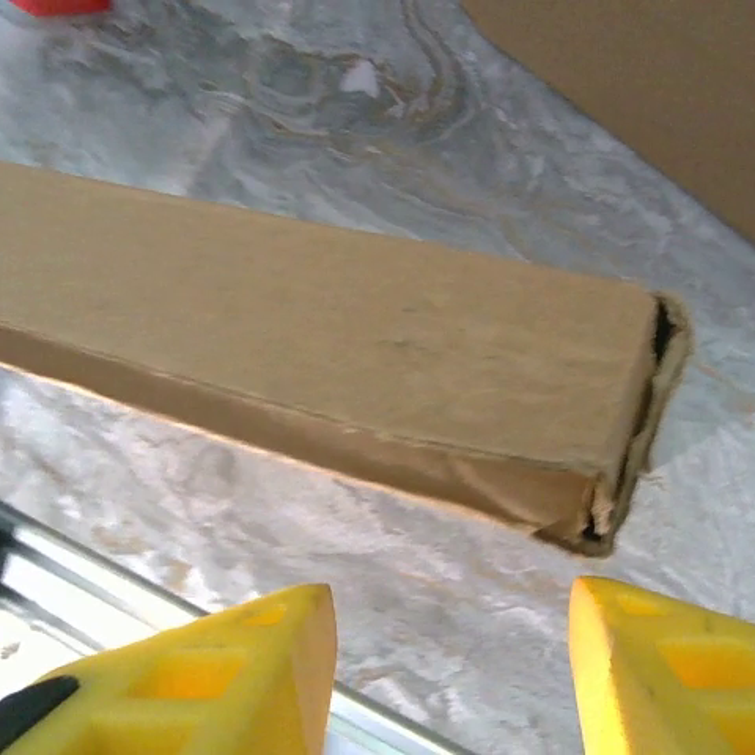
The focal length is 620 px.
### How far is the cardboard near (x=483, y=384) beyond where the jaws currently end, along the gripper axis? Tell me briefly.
3.2cm more.

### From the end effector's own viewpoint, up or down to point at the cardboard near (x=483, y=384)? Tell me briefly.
Up, in the camera frame.

